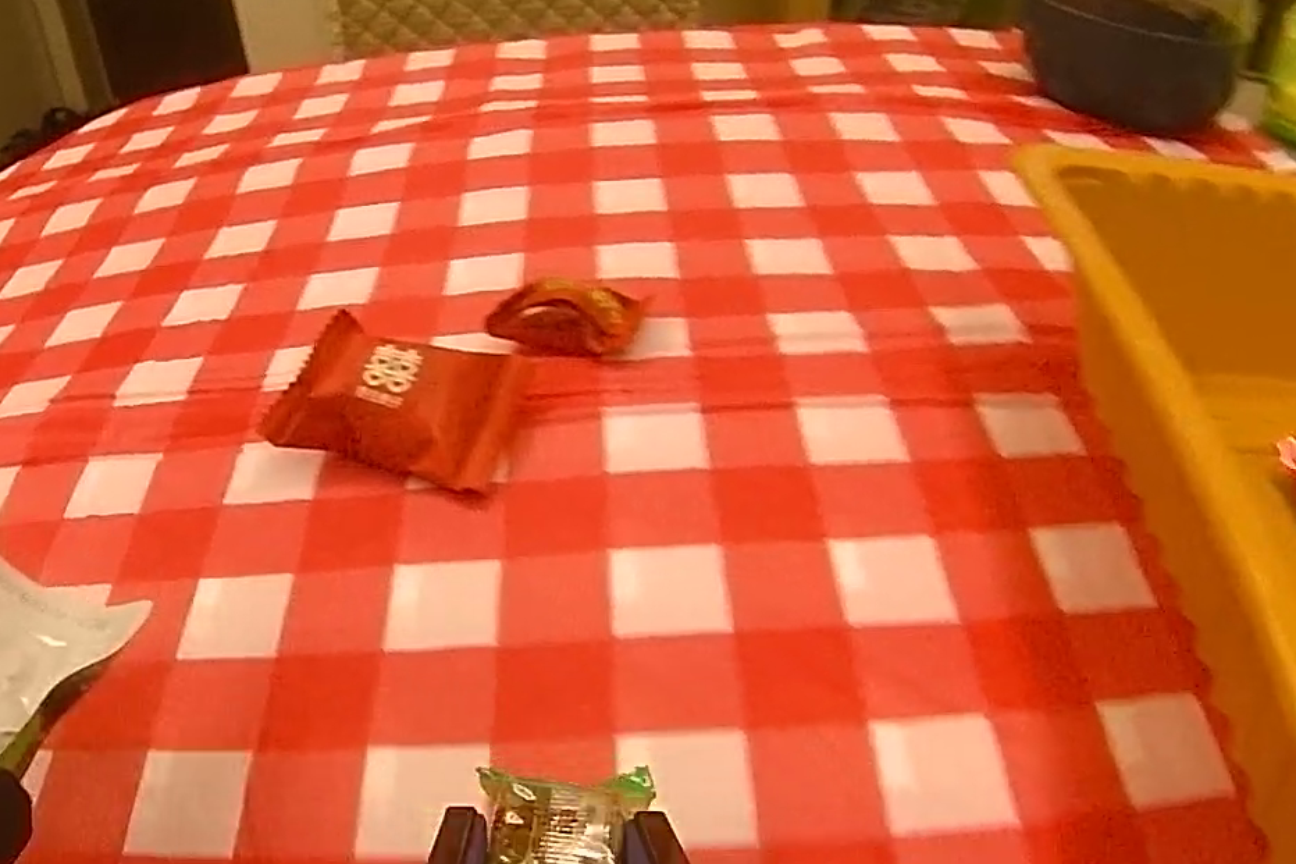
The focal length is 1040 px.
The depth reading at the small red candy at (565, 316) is 0.313 m.
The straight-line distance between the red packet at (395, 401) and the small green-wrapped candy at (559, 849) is 0.172 m.
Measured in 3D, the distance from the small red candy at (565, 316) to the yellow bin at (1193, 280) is 0.200 m.
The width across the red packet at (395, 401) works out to 0.038 m.
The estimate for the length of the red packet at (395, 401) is 0.065 m.
